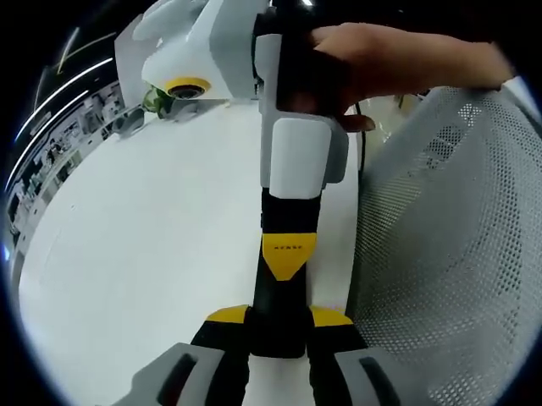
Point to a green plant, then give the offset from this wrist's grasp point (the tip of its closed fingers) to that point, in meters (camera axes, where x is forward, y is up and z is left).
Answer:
[152,100], offset (0.304, 0.473, 0.464)

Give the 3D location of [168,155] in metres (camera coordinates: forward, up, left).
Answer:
(0.283, 0.116, 0.216)

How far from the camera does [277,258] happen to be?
0.301 ft

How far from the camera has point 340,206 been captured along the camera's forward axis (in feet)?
0.591

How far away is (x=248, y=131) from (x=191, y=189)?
0.563ft

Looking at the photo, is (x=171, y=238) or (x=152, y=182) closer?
(x=171, y=238)

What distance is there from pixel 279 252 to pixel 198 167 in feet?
0.709

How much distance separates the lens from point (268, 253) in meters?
0.089

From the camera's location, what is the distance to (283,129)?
0.054 metres

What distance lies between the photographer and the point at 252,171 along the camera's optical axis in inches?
8.96

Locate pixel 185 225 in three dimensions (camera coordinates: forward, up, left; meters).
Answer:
(0.174, -0.011, 0.102)

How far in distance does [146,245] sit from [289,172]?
18.7 centimetres

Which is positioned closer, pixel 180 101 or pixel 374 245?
pixel 374 245

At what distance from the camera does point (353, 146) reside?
0.262m

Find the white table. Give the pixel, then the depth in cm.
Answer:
(144, 245), 15.8 cm

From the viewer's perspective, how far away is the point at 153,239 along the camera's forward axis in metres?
0.163

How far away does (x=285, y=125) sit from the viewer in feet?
0.175

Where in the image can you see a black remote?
(273, 338)

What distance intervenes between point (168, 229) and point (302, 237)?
0.526ft

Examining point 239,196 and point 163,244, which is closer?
point 163,244
